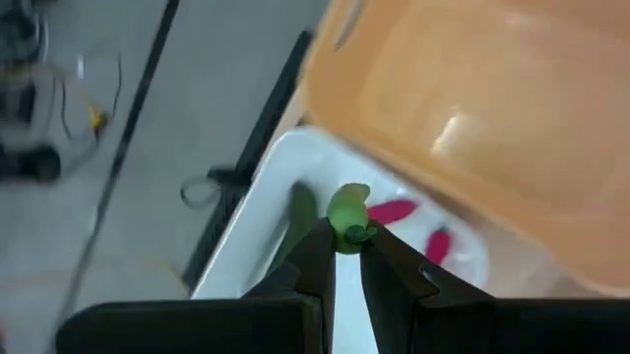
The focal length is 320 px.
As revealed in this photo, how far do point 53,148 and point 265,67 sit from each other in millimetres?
1518

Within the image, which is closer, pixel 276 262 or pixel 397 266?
pixel 397 266

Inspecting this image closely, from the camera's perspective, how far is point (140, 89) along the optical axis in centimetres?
154.4

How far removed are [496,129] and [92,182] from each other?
80.36 inches

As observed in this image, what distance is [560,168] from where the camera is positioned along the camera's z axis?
8.03 inches

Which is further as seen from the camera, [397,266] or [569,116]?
[569,116]

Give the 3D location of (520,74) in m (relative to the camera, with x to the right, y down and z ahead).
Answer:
(0.134, -0.071, 0.210)

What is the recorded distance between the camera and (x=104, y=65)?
1.644 meters

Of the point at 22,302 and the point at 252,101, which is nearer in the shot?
the point at 252,101

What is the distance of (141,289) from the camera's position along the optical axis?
1.615 m

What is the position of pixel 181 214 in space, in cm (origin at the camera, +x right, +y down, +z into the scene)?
(-63.2, 16.0, 147.3)

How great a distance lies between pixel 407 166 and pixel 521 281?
117mm

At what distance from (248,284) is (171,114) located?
1.389 meters

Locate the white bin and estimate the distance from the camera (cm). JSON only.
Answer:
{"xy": [258, 236], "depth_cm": 24.8}

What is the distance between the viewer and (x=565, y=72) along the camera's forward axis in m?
0.200

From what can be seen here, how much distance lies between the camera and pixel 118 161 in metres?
1.636

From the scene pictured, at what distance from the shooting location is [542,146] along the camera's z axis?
0.207 m

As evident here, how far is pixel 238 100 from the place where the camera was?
1.310 meters
